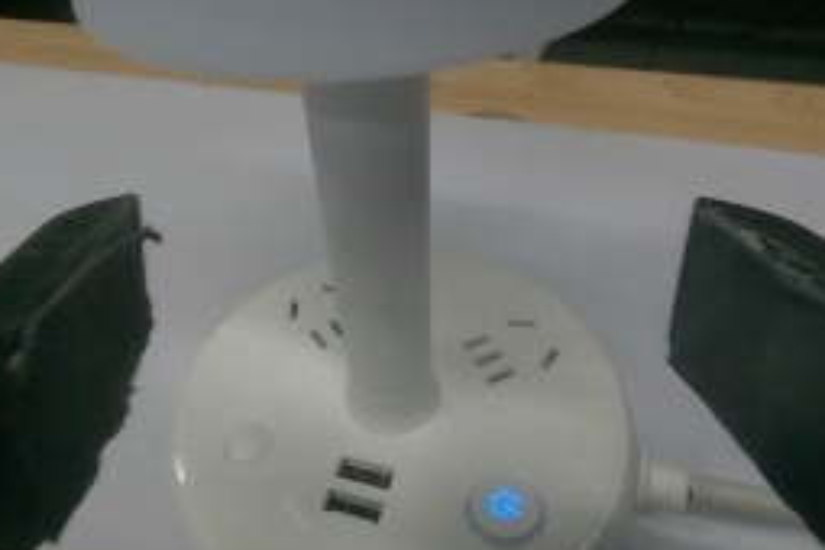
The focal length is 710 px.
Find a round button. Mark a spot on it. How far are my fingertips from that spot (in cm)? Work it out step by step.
Where the fingertips would meet: pixel (394, 241), depth ~ 11.2 cm
Round button: pixel (503, 499), depth ~ 15.5 cm
Ahead = object depth - fingertip depth = 15.5 - 11.2 = 4.3 cm
Right of the fingertips ~ 2.8 cm
Down from the fingertips ~ 6.0 cm
Straight-line distance = sqrt(ahead**2 + right**2 + down**2) = sqrt(4.3**2 + 2.8**2 + 6.0**2) = 7.9 cm
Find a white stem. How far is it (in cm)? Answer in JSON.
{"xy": [367, 114], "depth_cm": 12.4}
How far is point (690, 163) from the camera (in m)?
0.296
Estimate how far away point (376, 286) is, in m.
0.147
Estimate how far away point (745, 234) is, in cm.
8.1
